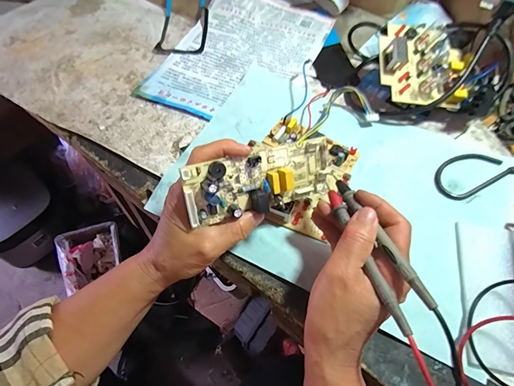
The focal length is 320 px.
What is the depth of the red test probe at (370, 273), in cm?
25.1
